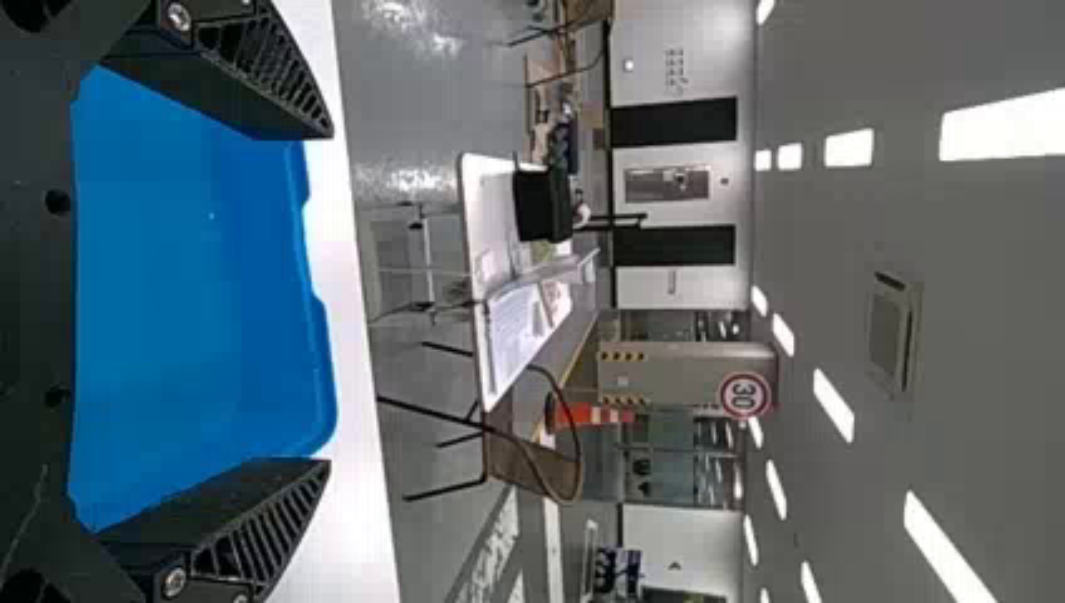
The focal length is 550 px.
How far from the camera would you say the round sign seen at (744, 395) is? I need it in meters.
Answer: 4.88 m.
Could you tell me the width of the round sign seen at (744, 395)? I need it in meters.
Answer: 0.45 m.
